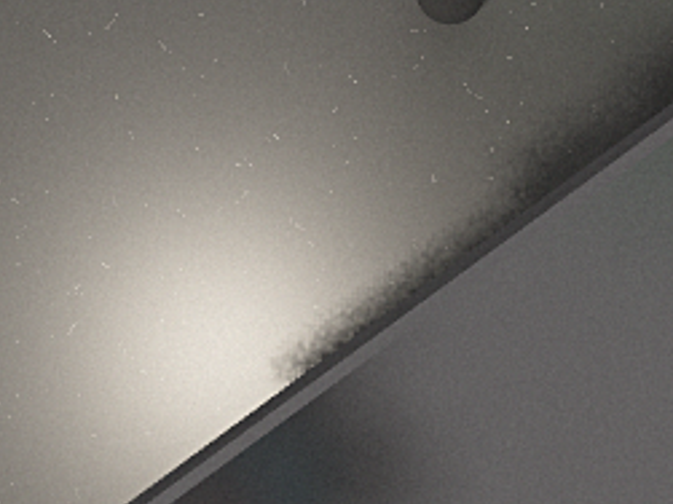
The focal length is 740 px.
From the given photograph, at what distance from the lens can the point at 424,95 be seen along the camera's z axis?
995mm

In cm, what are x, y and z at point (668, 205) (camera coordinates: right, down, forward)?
(5.0, -0.7, 11.4)

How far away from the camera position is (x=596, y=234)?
0.375ft

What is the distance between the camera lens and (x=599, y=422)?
11.3 cm

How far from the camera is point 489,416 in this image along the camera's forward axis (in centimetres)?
11.3

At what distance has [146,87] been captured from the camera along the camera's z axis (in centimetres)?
99.3

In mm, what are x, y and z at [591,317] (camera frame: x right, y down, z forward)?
(38, 10, 114)

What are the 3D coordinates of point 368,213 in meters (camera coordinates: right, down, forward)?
(0.042, -0.048, 0.987)

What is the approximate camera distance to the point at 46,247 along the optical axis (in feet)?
3.225

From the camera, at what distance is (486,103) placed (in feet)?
3.263

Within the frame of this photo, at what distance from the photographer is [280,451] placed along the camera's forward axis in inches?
4.43

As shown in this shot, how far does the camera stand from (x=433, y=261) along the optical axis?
98.5 cm
